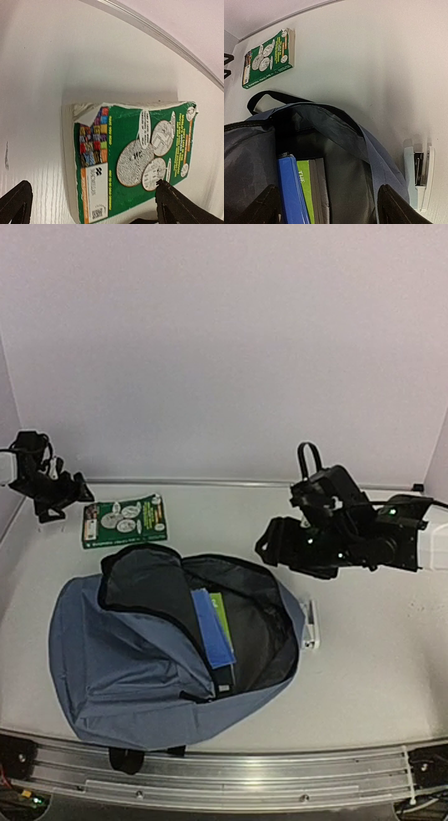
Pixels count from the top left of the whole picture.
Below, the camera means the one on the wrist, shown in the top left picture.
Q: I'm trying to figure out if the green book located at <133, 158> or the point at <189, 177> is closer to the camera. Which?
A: the green book located at <133, 158>
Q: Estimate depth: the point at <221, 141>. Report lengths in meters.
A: about 0.407 m
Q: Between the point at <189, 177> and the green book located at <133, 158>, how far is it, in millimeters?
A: about 210 mm
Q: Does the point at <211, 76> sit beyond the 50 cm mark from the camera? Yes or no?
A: no
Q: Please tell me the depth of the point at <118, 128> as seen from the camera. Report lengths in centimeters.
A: about 15.0 cm
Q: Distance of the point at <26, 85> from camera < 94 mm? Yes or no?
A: no
